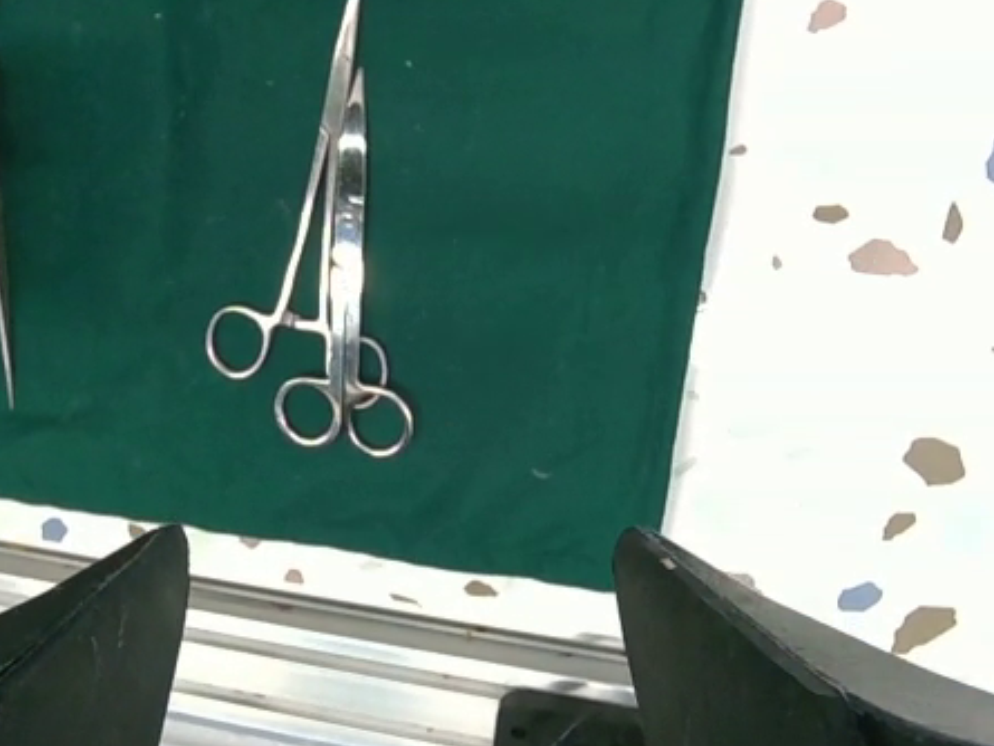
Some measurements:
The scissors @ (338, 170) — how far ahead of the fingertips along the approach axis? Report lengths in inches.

7in

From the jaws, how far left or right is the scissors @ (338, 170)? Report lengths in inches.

left 1in

